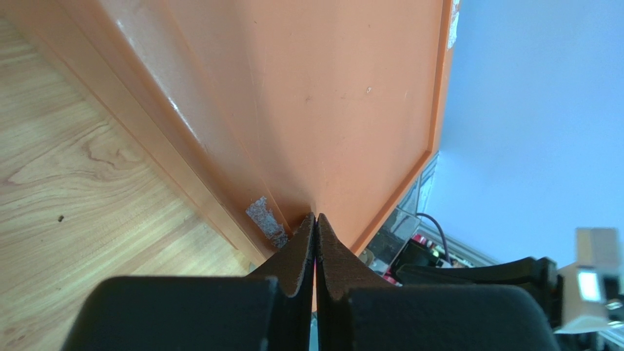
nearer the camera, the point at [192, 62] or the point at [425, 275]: point at [192, 62]
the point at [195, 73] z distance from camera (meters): 0.08
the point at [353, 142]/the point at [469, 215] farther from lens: point at [469, 215]
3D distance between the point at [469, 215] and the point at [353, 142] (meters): 0.80
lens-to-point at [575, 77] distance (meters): 0.54
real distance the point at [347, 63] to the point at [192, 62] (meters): 0.07
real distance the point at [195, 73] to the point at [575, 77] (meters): 0.68
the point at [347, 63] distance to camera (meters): 0.13
